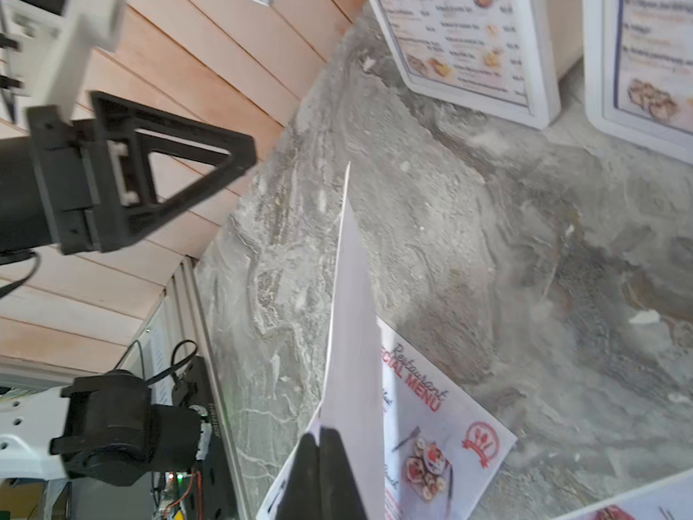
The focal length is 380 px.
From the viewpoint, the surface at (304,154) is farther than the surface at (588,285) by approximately 0.272 meters.
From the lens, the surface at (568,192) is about 0.264 meters away.
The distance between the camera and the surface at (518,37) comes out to 0.246 meters.
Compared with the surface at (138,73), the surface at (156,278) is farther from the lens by 0.161 meters.
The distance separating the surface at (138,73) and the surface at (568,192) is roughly 0.527 meters.
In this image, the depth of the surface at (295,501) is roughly 0.072 meters.
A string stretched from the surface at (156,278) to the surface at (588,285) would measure 0.633 meters.
